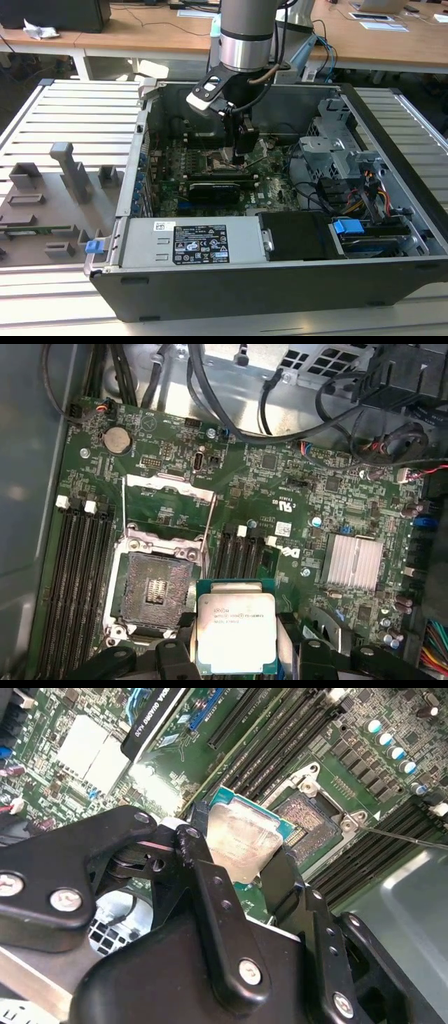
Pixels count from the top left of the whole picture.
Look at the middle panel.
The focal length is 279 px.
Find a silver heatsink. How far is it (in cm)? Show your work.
Location: (353, 563)
Opposite edges: (325, 557), (379, 567)
Size in pixels = sqrt((379 - 325)**2 + (567 - 557)**2) = 55 px
True size ~ 4.7 cm
Depth = focal length * true size / size in pixels = 279 * 4.7 / 55 = 23.8 cm
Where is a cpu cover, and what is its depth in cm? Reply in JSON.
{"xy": [169, 481], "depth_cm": 22.5}
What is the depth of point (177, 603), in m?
0.224
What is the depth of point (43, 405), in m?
0.185
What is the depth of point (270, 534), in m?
0.234
